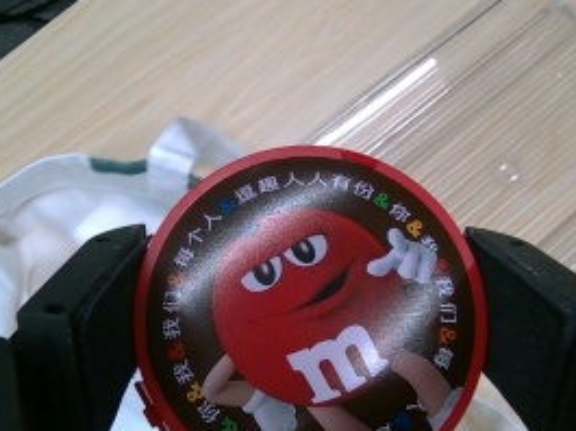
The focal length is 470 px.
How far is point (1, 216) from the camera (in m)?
0.27
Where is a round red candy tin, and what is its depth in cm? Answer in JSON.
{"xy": [309, 299], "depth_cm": 8.5}
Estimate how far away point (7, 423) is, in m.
0.06
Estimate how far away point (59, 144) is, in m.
0.36
